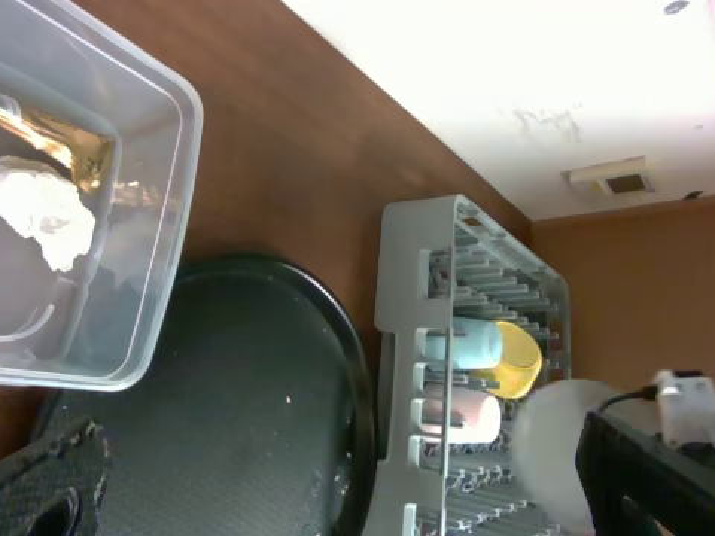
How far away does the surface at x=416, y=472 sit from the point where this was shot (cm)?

Somewhere near 52.2 cm.

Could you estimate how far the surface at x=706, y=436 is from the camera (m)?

Depth: 0.466 m.

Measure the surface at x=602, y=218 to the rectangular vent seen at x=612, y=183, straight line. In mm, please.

About 175 mm.

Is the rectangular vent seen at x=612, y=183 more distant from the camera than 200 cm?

nope

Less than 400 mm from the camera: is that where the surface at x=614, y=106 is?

nope

